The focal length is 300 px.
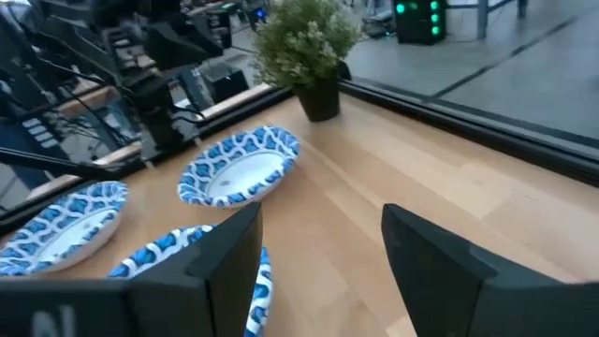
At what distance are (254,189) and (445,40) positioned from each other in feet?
12.112

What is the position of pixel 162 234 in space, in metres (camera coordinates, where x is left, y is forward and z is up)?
(0.193, 0.426, -0.092)

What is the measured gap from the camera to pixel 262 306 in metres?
0.233

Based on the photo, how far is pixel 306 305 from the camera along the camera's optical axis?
270 mm

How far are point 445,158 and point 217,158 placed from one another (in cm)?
34.6

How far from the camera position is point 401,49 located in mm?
3552

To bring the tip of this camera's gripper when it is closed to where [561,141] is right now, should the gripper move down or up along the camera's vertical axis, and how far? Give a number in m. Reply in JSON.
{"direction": "up", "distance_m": 0.048}

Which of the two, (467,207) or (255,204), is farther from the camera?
(467,207)

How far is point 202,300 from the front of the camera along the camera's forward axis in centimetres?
5.3

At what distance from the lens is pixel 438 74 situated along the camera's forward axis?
267.4 centimetres

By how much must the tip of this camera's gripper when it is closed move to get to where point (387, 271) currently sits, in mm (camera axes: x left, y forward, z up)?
(-71, 165, -74)

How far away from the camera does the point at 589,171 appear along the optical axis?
0.938 ft

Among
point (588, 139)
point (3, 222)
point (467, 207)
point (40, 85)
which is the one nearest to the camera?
point (467, 207)

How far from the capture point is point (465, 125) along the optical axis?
15.42 inches

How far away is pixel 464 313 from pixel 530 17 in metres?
4.206

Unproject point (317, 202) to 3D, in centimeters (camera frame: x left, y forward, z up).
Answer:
(-2.4, 38.1, -4.2)

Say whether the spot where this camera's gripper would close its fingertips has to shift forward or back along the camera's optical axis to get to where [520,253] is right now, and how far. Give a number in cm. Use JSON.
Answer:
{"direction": "forward", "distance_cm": 14.1}

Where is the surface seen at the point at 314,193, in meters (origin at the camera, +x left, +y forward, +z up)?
(-0.021, 0.398, -0.032)

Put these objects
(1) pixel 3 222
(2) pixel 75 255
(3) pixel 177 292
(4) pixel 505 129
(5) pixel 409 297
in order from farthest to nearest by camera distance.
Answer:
1. (1) pixel 3 222
2. (2) pixel 75 255
3. (4) pixel 505 129
4. (5) pixel 409 297
5. (3) pixel 177 292

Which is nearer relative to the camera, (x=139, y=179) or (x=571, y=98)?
(x=139, y=179)

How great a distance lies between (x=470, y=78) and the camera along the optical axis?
8.029ft

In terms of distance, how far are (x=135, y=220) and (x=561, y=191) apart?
0.549 meters

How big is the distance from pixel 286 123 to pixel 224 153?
15.2 cm

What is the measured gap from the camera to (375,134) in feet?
1.548

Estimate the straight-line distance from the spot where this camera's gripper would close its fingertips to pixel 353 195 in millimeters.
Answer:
269

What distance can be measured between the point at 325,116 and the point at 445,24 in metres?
3.607

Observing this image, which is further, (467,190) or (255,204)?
(467,190)
